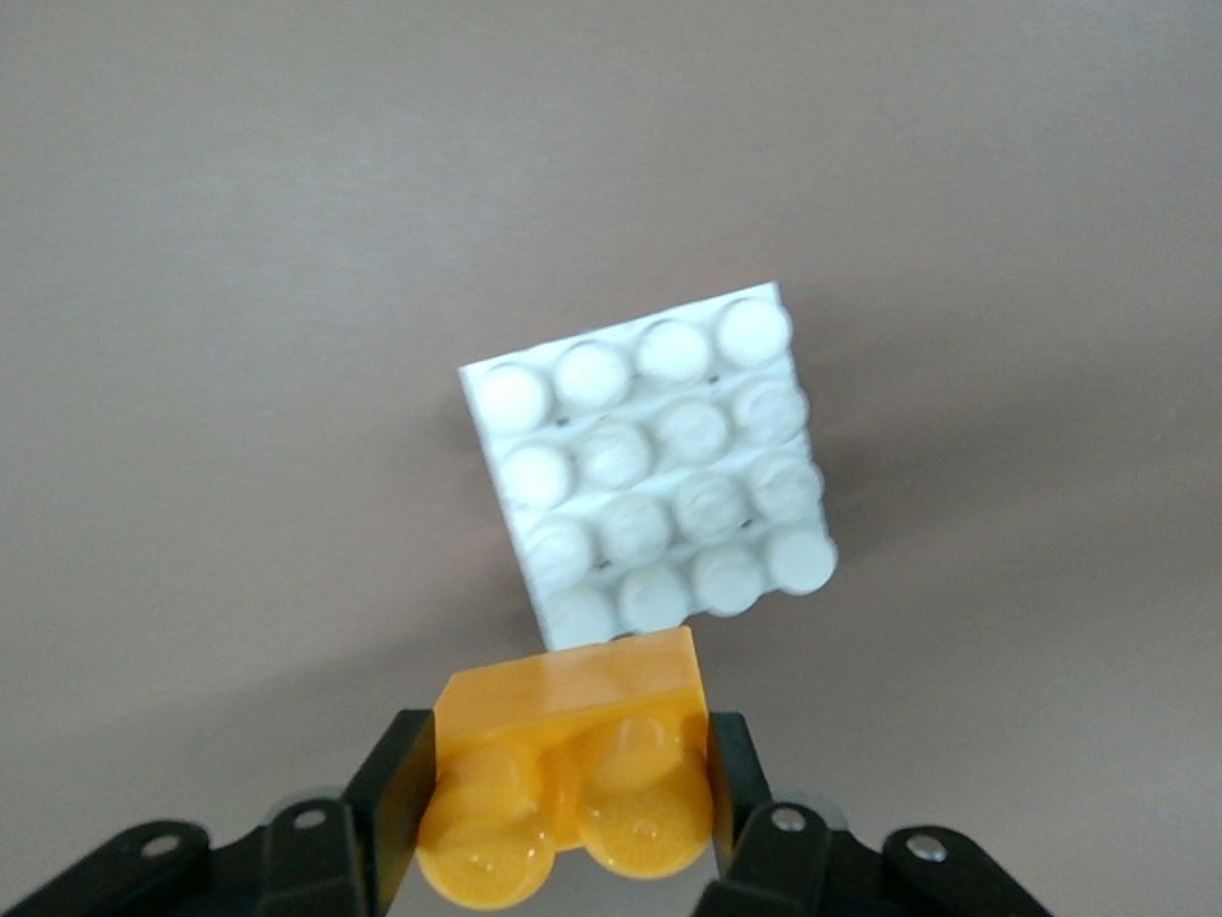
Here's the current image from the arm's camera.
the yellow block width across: 54mm
